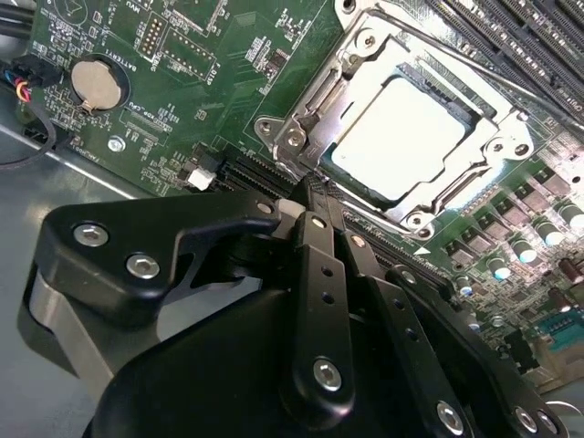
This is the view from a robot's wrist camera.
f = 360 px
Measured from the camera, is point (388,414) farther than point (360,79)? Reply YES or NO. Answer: NO
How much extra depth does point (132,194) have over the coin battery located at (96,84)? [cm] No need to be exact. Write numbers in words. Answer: three centimetres
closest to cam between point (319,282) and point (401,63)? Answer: point (319,282)
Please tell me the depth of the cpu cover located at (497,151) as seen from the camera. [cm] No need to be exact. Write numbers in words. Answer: fifteen centimetres
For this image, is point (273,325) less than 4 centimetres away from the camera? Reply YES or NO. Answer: NO
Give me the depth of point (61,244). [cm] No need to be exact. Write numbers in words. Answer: seven centimetres
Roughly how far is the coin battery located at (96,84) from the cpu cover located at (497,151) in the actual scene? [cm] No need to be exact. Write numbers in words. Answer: sixteen centimetres
